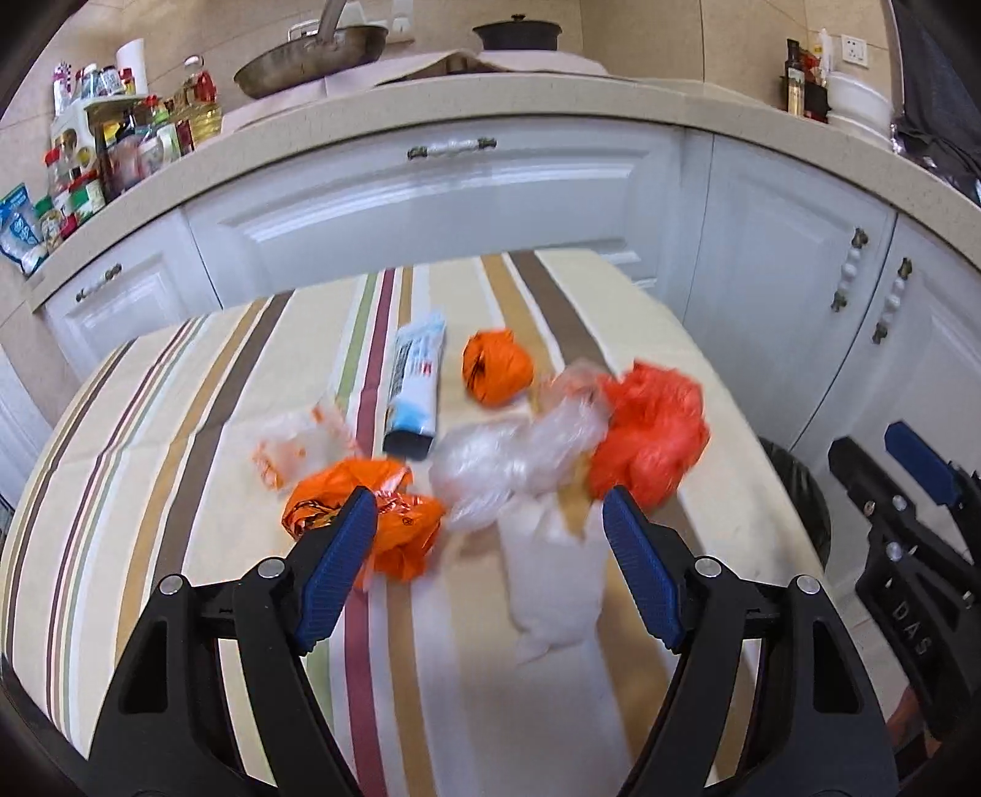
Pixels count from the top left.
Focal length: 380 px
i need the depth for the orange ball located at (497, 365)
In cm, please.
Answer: 20.7 cm
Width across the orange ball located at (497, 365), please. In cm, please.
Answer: 4.2 cm
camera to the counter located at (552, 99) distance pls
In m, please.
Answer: 0.394 m
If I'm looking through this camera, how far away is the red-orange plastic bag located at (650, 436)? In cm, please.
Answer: 15.6 cm
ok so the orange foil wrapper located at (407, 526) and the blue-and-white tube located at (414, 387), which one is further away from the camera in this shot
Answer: the blue-and-white tube
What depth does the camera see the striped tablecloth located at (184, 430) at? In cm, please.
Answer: 23.7 cm
